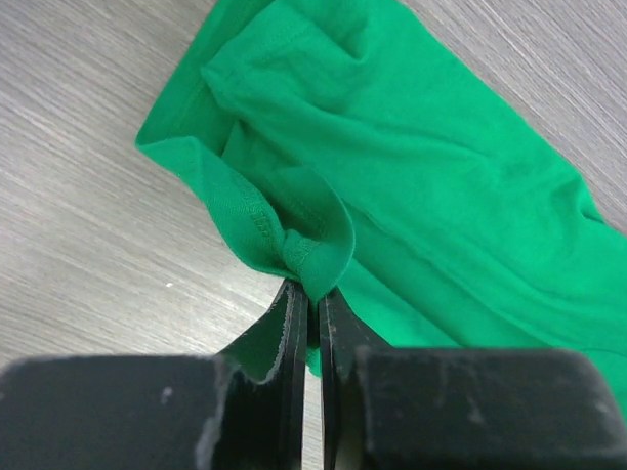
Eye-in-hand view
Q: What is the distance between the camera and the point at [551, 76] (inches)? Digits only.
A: 11.8
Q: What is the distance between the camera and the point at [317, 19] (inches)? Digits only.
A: 9.4
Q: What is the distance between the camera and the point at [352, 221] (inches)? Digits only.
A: 11.1
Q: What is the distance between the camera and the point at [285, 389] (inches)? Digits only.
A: 2.4
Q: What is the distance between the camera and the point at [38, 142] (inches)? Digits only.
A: 9.0
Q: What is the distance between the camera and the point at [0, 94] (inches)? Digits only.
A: 8.7
